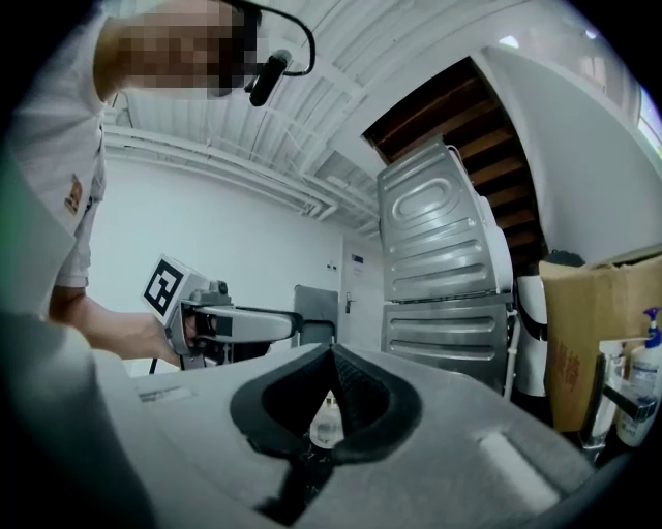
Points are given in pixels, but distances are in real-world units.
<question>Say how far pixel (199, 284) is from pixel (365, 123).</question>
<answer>1.67 metres</answer>
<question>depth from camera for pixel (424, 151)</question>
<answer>0.66 metres</answer>
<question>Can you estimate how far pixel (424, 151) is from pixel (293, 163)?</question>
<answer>1.67 metres</answer>
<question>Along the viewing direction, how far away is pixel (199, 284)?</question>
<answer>0.16 metres</answer>
